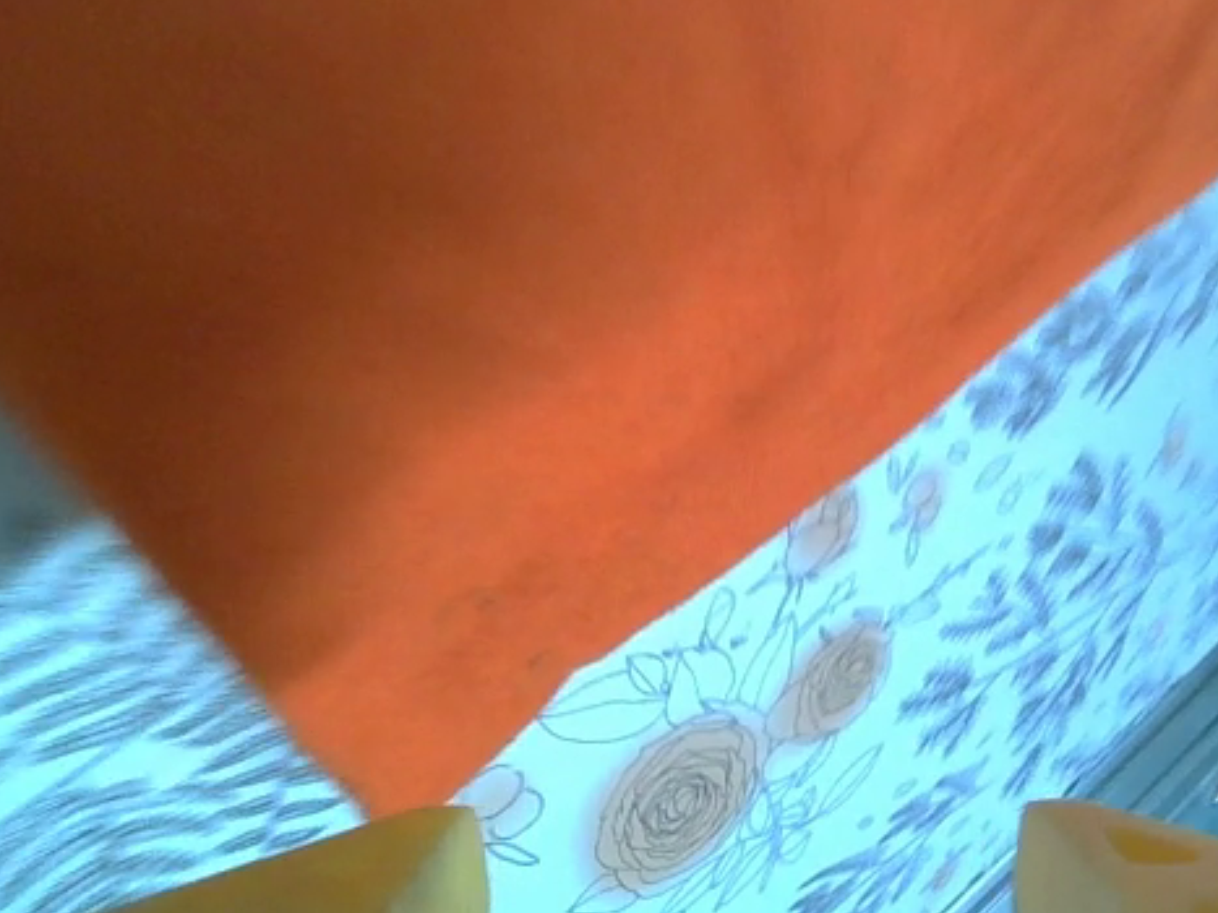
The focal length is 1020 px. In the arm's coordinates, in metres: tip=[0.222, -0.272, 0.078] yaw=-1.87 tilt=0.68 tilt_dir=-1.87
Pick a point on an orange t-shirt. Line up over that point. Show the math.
Orange t-shirt: at (622, 189)
Spot straight below the gripper: (499, 614)
Gap right in the image ≈ 0.021 m
Gap up in the image ≈ 0.051 m
Image right, in the arm's axes = (cos(yaw), sin(yaw)) = (cos(-1.87), sin(-1.87)) = (-0.295, -0.956)
Image up, in the arm's axes = (-sin(yaw), cos(yaw)) = (0.956, -0.295)
Move = gap right · image right + gap up · image up = 0.021 · (-0.295, -0.956) + 0.051 · (0.956, -0.295) = (0.043, -0.035) m
New position = tip + move = (0.222, -0.272) + (0.043, -0.035) = (0.265, -0.307) m
Length of the move = √(0.043² + (-0.035)²) = 0.055 m
Already lined up (within 0.02 m)? 0.055 ≥ 0.02, so no
